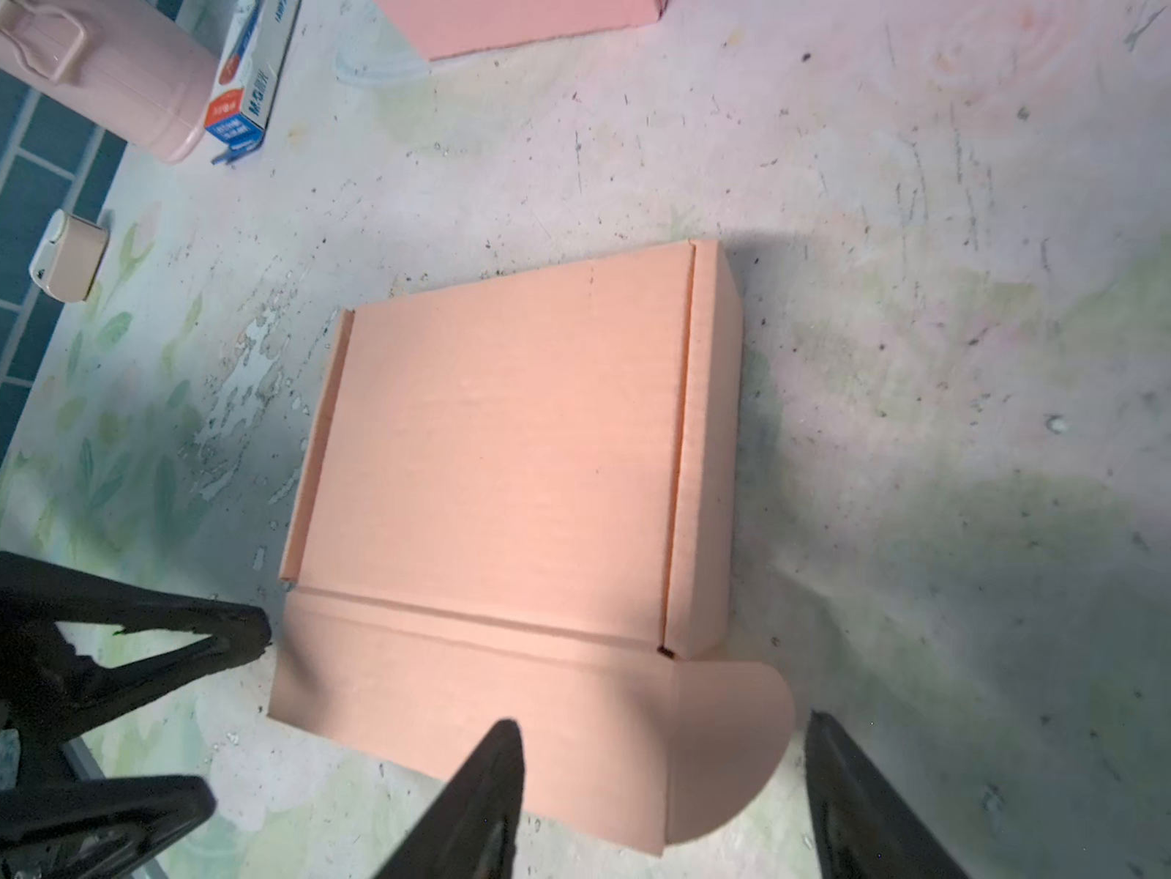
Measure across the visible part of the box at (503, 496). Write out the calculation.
True size: about 14.7 cm
Endpoints: (476, 283), (544, 815)
Size in pixels = sqrt((544 - 476)^2 + (815 - 283)^2) = 536 px
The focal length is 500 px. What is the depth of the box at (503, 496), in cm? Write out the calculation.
Depth = focal length * true size / size in pixels = 500 * 14.7 / 536 = 13.7 cm
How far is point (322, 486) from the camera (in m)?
0.18
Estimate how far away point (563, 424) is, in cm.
14.1
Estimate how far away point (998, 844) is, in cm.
11.8
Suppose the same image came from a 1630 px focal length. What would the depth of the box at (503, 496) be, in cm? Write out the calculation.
Depth = focal length * true size / size in pixels = 1630 * 14.7 / 536 = 44.7 cm
